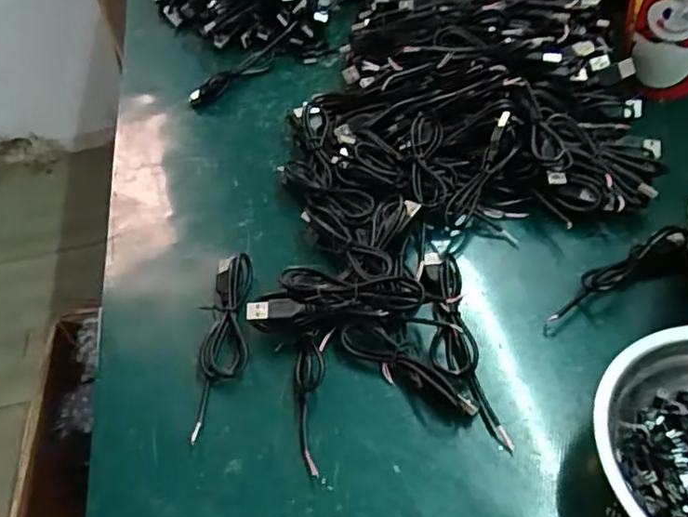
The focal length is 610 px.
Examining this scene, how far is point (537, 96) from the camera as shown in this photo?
0.44m

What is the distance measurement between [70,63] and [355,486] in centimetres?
142.6

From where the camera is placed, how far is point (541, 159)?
1.307 feet

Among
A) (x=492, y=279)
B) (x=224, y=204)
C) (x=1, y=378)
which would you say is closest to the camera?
(x=492, y=279)

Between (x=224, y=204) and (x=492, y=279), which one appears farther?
(x=224, y=204)

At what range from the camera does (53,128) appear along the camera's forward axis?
1.59m

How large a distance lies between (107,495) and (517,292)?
255 mm

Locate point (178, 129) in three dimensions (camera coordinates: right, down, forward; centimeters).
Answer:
(-13.7, -10.7, 49.9)

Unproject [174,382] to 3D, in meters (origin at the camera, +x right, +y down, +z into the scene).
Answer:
(-0.094, 0.068, 0.331)

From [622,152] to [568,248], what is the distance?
8.5 cm

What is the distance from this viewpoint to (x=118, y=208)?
43.4cm

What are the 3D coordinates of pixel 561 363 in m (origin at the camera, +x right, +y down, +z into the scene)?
(0.121, 0.058, 0.341)

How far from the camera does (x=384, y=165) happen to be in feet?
1.39

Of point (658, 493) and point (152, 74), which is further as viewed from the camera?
point (152, 74)

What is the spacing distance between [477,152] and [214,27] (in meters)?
0.29

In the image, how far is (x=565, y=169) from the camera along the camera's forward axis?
398mm

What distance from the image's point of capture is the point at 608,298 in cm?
37.7

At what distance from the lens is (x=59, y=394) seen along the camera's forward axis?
0.96 m

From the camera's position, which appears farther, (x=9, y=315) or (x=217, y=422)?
(x=9, y=315)

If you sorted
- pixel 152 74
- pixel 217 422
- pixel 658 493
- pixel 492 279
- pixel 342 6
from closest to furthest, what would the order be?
pixel 658 493 → pixel 217 422 → pixel 492 279 → pixel 342 6 → pixel 152 74

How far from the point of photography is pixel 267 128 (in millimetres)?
491

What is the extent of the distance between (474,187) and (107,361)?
0.837ft

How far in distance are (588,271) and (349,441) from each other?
0.590ft
